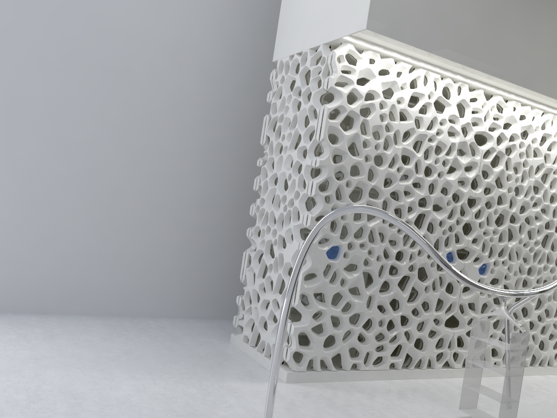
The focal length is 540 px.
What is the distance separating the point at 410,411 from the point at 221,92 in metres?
4.26

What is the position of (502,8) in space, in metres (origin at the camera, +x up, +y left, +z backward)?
(1.93, -2.15, -5.17)

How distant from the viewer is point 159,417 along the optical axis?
3.68m

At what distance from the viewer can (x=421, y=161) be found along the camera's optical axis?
5358 millimetres

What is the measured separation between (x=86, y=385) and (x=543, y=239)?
17.7 ft

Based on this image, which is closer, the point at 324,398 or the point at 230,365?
the point at 324,398

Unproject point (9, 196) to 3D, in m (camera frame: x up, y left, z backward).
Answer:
(0.13, 2.84, -5.66)

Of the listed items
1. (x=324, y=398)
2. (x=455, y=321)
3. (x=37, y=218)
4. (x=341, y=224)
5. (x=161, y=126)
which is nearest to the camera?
(x=324, y=398)

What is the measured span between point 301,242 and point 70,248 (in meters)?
2.77

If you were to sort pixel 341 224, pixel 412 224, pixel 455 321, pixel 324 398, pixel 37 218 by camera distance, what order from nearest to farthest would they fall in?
pixel 324 398
pixel 341 224
pixel 412 224
pixel 37 218
pixel 455 321

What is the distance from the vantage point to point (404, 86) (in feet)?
17.1

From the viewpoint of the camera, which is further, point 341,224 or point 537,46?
point 537,46

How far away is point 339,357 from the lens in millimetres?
5552

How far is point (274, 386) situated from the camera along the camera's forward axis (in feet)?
12.3

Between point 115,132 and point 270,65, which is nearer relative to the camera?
point 115,132

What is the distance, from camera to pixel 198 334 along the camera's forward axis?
19.7 ft

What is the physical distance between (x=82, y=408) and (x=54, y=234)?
9.01 feet

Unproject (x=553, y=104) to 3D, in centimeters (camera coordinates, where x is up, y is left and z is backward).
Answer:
(118, -310, -605)

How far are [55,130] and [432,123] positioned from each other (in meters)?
4.01

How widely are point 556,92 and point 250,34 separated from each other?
11.9ft

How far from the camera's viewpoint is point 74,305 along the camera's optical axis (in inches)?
238

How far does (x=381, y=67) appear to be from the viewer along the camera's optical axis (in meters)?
5.07

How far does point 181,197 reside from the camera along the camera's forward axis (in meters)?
6.56
